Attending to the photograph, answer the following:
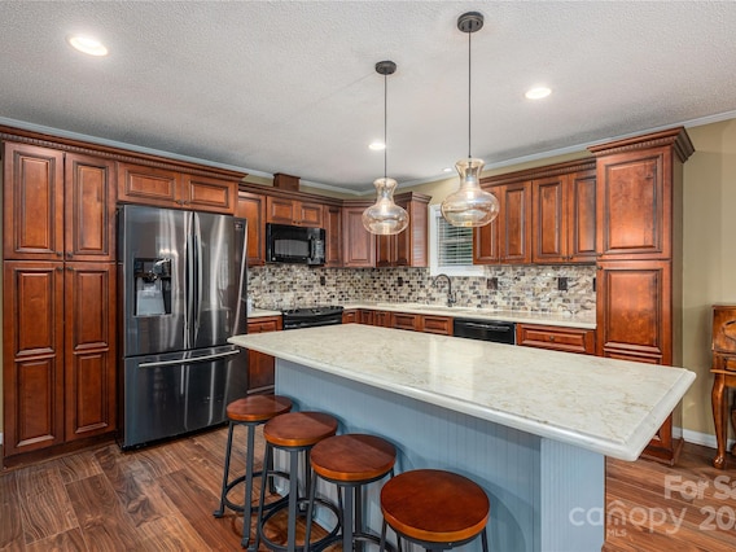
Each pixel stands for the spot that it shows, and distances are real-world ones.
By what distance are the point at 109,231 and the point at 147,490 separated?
75.7 inches

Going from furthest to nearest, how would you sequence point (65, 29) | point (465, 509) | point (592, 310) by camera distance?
point (592, 310)
point (65, 29)
point (465, 509)

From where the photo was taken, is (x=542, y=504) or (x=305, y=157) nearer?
(x=542, y=504)

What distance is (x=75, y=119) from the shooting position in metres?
3.18

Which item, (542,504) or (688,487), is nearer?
(542,504)

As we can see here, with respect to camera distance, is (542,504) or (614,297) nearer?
(542,504)

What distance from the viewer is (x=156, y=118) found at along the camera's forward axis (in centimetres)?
315

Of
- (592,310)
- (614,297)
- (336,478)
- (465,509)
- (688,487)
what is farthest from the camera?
(592,310)

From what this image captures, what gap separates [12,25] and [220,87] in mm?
984

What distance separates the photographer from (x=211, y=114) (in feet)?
10.1

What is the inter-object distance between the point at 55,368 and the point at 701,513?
4.29 meters

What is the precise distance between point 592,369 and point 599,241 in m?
1.89

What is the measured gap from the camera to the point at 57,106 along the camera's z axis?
2940 mm

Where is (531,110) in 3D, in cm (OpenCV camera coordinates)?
(121, -122, 292)

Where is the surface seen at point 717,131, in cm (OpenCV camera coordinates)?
(268, -111, 298)

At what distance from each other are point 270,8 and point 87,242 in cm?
234

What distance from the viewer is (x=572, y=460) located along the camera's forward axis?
1396mm

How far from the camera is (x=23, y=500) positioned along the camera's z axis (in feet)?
8.15

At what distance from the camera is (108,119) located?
3.18 m

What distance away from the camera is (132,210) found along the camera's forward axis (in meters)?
3.14

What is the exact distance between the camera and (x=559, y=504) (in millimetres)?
1341

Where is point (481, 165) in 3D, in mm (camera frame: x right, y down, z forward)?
(579, -564, 2021)

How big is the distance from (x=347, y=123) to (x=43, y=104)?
213 cm
